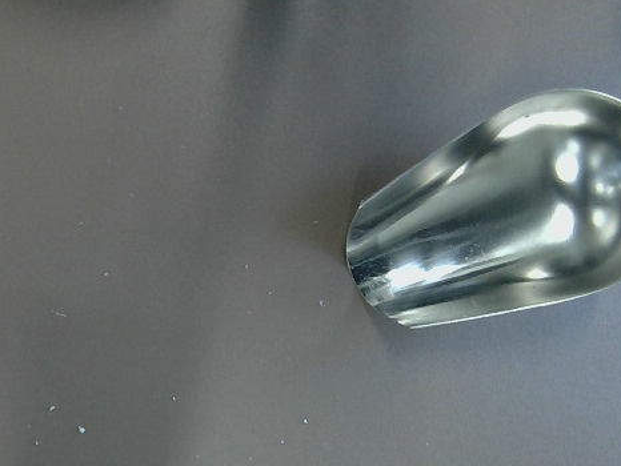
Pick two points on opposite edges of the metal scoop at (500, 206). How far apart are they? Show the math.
True span ≈ 9.5 cm
Endpoints: (484, 121), (520, 309)
Apparent span = √((520 - 484)² + (309 - 121)²) = 191 px
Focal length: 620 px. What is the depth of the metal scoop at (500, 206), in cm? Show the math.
Distance from the camera = focal length × true span / apparent span = 620 × 9.5 / 191 = 30.8 cm
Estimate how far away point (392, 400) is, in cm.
32.5
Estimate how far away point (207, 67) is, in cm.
32.9
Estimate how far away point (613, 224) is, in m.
0.299
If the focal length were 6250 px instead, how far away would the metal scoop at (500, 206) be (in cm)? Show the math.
Distance from the camera = focal length × true span / apparent span = 6250 × 9.5 / 191 = 310.9 cm
